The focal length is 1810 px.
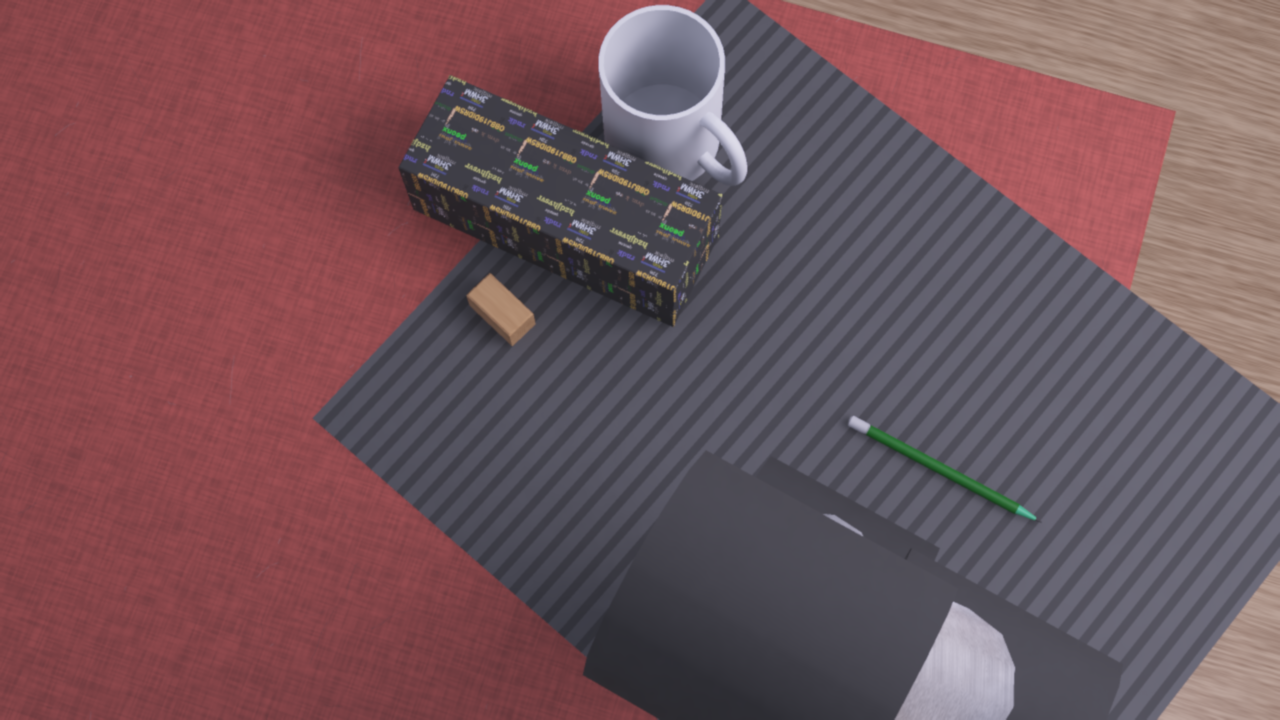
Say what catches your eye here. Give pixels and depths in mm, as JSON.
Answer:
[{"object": "block", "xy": [501, 309], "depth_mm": 1171}, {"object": "box", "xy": [561, 200], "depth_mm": 1138}]

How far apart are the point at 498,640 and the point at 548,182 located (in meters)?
0.289

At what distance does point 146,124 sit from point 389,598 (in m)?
0.372

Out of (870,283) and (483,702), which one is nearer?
(483,702)

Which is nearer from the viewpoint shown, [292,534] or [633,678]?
[633,678]

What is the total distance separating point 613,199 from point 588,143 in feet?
0.136

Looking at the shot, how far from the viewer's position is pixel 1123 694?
3.669 feet

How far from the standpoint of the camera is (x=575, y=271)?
46.31 inches

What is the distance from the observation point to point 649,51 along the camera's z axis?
1.188 m

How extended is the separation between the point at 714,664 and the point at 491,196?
0.573 m

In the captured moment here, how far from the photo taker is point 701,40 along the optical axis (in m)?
1.152

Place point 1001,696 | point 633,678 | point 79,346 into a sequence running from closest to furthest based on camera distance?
1. point 633,678
2. point 1001,696
3. point 79,346

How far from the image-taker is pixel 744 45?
49.19 inches

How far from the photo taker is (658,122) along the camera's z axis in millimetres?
1116

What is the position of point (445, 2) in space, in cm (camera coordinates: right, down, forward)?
(-13.6, -24.9, 126.3)

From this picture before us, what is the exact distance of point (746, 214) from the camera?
1.213m

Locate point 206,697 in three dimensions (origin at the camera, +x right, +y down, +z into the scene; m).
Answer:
(-0.269, 0.210, 1.126)

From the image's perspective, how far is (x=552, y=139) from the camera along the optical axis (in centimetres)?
115.0
